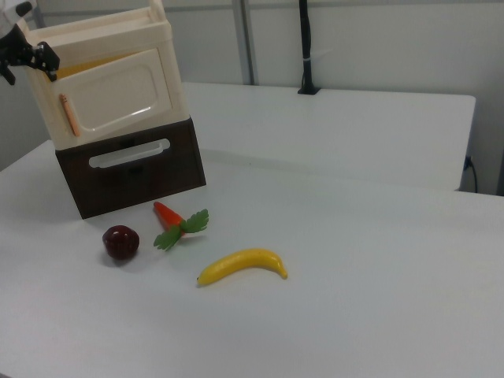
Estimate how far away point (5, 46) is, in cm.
90.2
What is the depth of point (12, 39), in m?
0.90
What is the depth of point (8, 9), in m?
0.86
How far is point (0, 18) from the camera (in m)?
0.85
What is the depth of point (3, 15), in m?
0.86
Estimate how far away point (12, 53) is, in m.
0.92
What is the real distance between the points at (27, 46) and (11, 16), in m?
0.09
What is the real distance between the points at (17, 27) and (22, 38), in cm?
2.0
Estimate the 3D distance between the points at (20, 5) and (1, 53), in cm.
10.1
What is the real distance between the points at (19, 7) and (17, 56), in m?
0.12
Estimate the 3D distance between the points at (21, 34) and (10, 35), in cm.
3.7
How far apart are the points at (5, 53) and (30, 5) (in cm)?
10.4
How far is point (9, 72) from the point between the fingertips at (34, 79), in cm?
5.1
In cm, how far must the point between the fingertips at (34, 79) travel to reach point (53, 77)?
5.3
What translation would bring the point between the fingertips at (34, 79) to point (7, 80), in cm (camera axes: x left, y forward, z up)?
5.0, -1.7, -0.6
